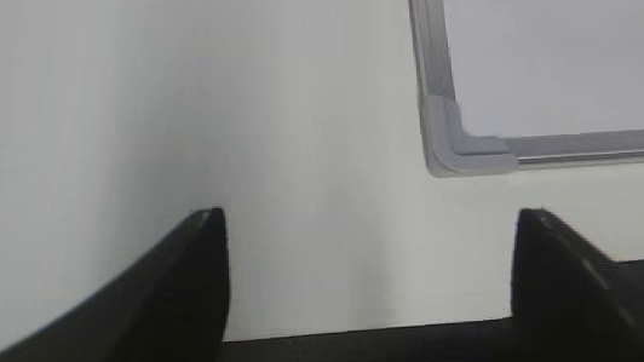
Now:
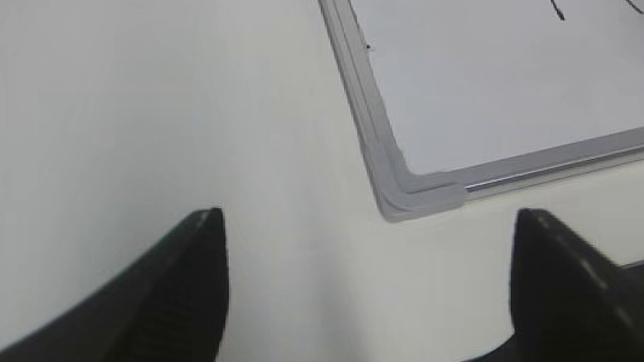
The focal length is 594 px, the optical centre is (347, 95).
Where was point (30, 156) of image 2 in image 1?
[96, 48]
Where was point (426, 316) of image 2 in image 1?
[453, 274]
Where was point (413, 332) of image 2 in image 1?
[438, 286]
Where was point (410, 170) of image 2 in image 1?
[465, 129]
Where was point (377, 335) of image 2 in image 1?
[403, 283]
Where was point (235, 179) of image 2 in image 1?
[290, 107]
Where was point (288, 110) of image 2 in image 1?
[352, 45]
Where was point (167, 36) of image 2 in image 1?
out of view
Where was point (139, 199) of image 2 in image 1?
[196, 110]
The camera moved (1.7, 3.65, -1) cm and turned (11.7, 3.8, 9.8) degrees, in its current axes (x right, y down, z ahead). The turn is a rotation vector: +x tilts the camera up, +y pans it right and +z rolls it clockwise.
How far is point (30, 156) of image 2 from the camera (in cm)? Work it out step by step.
Match in image 1: (96, 48)
Lens distortion: small
With the camera's turn undone = (96, 48) rotated by (-11.7, -3.8, -9.8) degrees = (51, 219)
Parallax in y = 219 - 156 = 63 px
Pixels from centre = 219 - 95 = 124 px
Depth = (focal length * move down - pixels from centre * move ahead) / parallax = (594 * 3.65 - 124 * (-1)) / 63 = (2168.1 - (-124)) / 63 = 2292.1 / 63 = 36.4 cm
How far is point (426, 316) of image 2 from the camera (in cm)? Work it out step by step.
Match in image 1: (453, 274)
Lens distortion: small
With the camera's turn undone = (453, 274) rotated by (-11.7, -3.8, -9.8) degrees = (462, 394)
Parallax in y = 394 - 316 = 78 px
Pixels from centre = 394 - 95 = 299 px
Depth = (focal length * move down - pixels from centre * move ahead) / parallax = (594 * 3.65 - 299 * (-1)) / 78 = (2168.1 - (-299)) / 78 = 2467.1 / 78 = 31.6 cm
